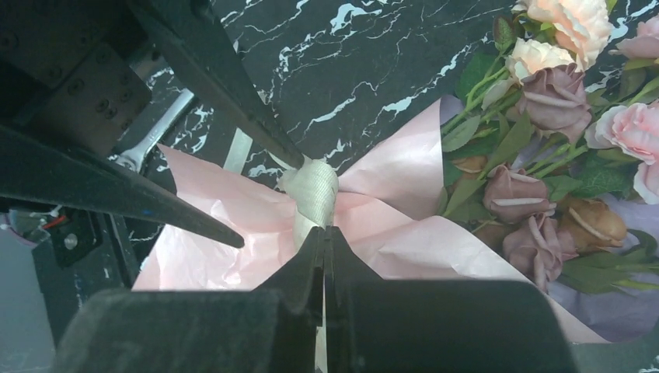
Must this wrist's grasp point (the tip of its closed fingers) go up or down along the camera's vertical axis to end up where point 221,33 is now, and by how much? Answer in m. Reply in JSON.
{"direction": "up", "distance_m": 0.075}

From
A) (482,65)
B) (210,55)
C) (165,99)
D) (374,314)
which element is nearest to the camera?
(374,314)

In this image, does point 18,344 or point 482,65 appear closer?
point 482,65

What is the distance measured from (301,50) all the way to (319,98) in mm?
65

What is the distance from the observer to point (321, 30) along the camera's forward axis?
373mm

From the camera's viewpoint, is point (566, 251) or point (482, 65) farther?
point (482, 65)

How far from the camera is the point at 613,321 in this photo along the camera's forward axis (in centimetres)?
23.0

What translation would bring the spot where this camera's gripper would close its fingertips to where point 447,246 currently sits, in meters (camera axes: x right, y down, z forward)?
(0.072, 0.015, 0.052)

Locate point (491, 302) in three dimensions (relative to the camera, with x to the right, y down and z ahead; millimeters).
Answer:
(16, 11, 33)

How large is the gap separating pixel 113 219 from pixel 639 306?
523 mm

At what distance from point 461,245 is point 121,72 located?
19.1 centimetres

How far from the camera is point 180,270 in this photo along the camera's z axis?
1.011ft

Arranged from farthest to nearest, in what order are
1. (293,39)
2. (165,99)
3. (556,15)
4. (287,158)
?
1. (165,99)
2. (293,39)
3. (556,15)
4. (287,158)

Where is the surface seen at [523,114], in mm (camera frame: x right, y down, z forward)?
(122, -48, 211)

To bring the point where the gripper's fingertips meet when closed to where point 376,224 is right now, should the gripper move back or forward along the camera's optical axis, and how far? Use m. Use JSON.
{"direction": "forward", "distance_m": 0.105}

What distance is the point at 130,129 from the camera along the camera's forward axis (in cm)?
43.4

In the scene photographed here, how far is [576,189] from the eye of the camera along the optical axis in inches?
9.19

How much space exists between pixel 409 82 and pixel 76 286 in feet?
1.52

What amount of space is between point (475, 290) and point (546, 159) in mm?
273

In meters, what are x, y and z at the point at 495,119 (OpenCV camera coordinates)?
(0.137, -0.058, 0.277)

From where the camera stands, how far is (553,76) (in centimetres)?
20.5

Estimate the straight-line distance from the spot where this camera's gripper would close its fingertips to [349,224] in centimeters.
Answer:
11.0

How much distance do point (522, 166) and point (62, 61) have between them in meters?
0.30

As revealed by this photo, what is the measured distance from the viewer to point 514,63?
0.26 m

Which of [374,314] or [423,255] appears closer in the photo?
[374,314]

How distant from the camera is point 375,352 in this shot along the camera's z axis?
1.18 inches

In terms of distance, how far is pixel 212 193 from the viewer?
266 mm
